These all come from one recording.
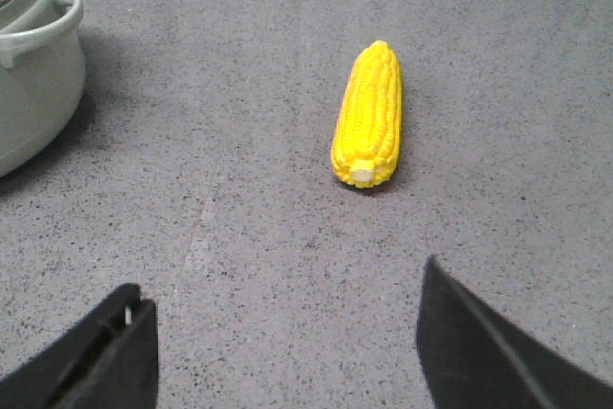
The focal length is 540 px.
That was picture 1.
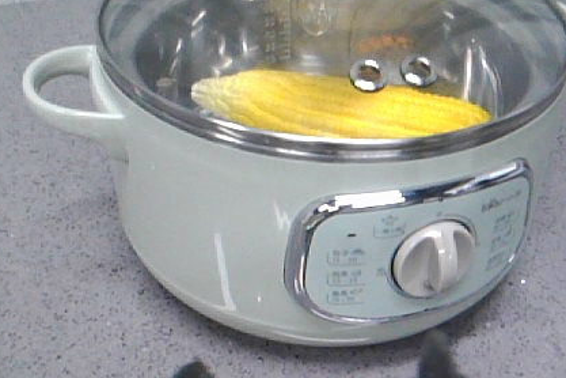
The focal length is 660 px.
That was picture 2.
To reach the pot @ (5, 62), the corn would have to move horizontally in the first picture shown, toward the left.
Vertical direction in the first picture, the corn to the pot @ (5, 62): up.
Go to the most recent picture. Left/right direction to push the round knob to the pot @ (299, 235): left.
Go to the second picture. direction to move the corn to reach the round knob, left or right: right
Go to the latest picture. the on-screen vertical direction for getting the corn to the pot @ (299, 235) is down
